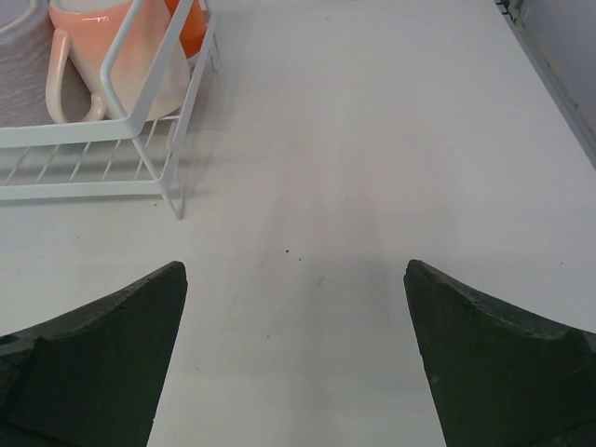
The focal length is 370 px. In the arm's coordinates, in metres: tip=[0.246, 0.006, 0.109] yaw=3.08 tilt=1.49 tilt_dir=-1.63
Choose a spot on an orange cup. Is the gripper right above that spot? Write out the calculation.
Orange cup: at (196, 27)
Going straight down, the gripper lands at: (309, 340)
Offset right in the image ≈ -0.106 m
Offset up in the image ≈ 0.299 m
Image right, in the arm's axes = (cos(yaw), sin(yaw)) = (cos(3.08), sin(3.08)) = (-0.998, 0.062)
Image up, in the arm's axes = (-sin(yaw), cos(yaw)) = (-0.062, -0.998)
Move = offset right × image right + offset up × image up = -0.106 × (-0.998, 0.062) + 0.299 × (-0.062, -0.998) = (0.087, -0.305) m
Goal = tip + move = (0.246, 0.006) + (0.087, -0.305) = (0.333, -0.299) m
Distance to move = √(0.087² + (-0.305)²) = 0.317 m
Lined up (within 0.02 m)? 0.317 ≥ 0.02, so no
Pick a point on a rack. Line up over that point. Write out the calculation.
Rack: at (127, 155)
Going straight down, the gripper lands at: (309, 340)
Offset right in the image ≈ -0.175 m
Offset up in the image ≈ 0.185 m
Image right, in the arm's axes = (cos(yaw), sin(yaw)) = (cos(3.08), sin(3.08)) = (-0.998, 0.062)
Image up, in the arm's axes = (-sin(yaw), cos(yaw)) = (-0.062, -0.998)
Move = offset right × image right + offset up × image up = -0.175 × (-0.998, 0.062) + 0.185 × (-0.062, -0.998) = (0.163, -0.195) m
Goal = tip + move = (0.246, 0.006) + (0.163, -0.195) = (0.409, -0.189) m
Distance to move = √(0.163² + (-0.195)²) = 0.254 m
Lined up already (within 0.02 m)? 0.254 ≥ 0.02, so no
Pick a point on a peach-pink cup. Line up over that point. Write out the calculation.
Peach-pink cup: at (88, 25)
Going straight down, the gripper lands at: (309, 340)
Offset right in the image ≈ -0.144 m
Offset up in the image ≈ 0.186 m
Image right, in the arm's axes = (cos(yaw), sin(yaw)) = (cos(3.08), sin(3.08)) = (-0.998, 0.062)
Image up, in the arm's axes = (-sin(yaw), cos(yaw)) = (-0.062, -0.998)
Move = offset right × image right + offset up × image up = -0.144 × (-0.998, 0.062) + 0.186 × (-0.062, -0.998) = (0.132, -0.195) m
Goal = tip + move = (0.246, 0.006) + (0.132, -0.195) = (0.378, -0.189) m
Distance to move = √(0.132² + (-0.195)²) = 0.235 m
Lined up already (within 0.02 m)? 0.235 ≥ 0.02, so no
